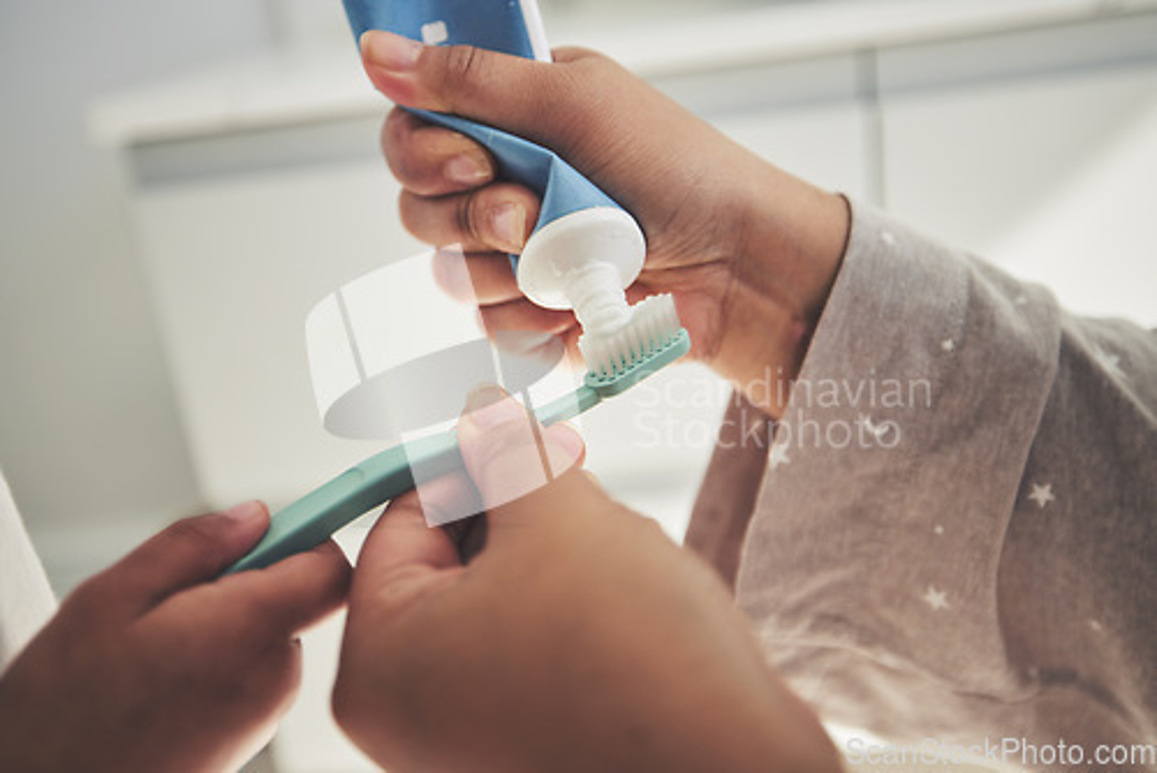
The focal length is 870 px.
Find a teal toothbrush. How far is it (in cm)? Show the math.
Location: (443, 445)
Edge pixels: (230, 570), (683, 329)
Size in the image = √((683 − 230)² + (570 − 329)²) = 513 px
Real size ≈ 14.0 cm
Distance from the camera = focal length × real size / size in the image = 870 × 14.0 / 513 = 23.7 cm
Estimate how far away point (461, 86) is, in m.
0.308
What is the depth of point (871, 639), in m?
0.330
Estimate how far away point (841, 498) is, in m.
0.329
